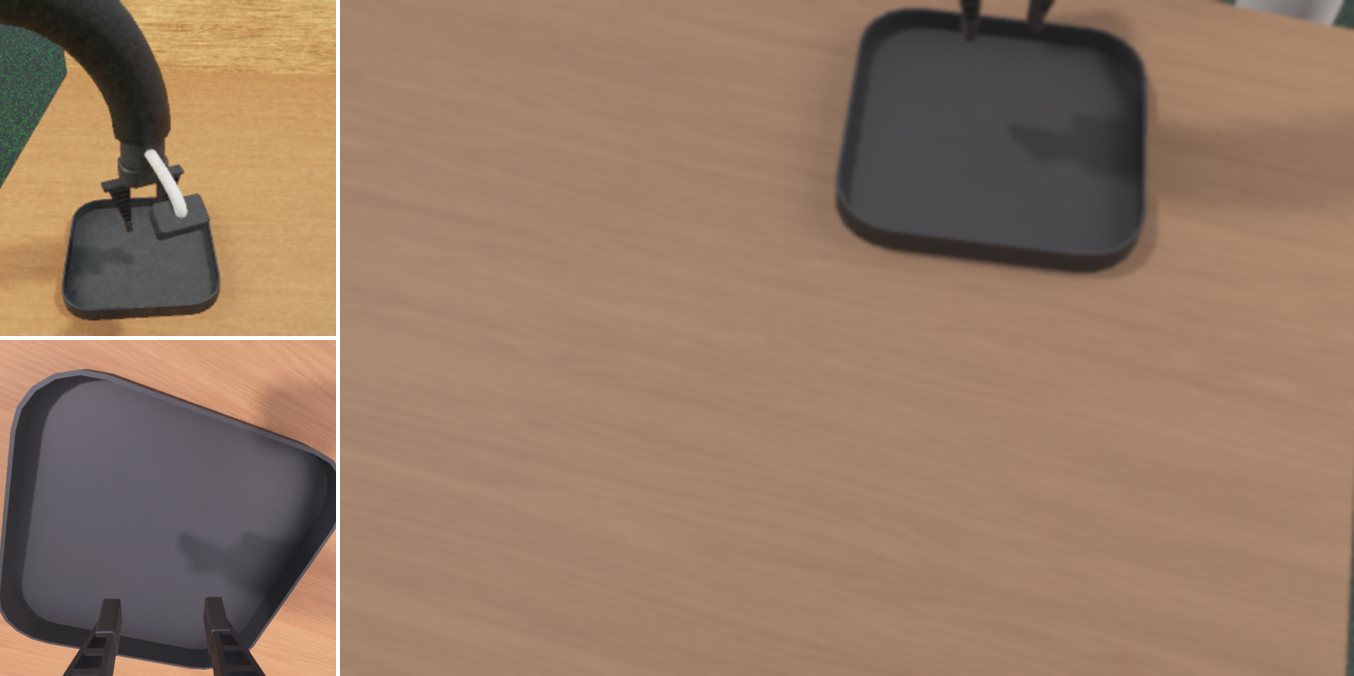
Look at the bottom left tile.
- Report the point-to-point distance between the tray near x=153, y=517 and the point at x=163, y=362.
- about 11.4 centimetres
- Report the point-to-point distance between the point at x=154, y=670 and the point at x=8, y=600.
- about 18.3 centimetres
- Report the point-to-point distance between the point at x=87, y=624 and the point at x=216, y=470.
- about 20.2 centimetres
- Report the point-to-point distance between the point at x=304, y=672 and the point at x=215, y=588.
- about 18.8 centimetres
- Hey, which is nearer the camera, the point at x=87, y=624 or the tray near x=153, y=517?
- the tray near x=153, y=517
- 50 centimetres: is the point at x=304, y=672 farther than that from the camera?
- no
